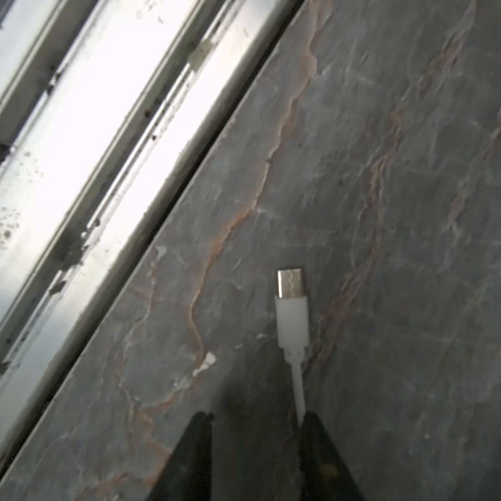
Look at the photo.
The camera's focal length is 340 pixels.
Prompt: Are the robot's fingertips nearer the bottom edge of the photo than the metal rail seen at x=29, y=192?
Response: Yes.

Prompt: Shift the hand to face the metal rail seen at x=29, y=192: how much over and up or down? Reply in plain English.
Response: 68 mm to the left and 54 mm up, roughly.

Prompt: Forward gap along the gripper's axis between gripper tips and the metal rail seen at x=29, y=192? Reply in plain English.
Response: The metal rail seen at x=29, y=192: 31 mm.

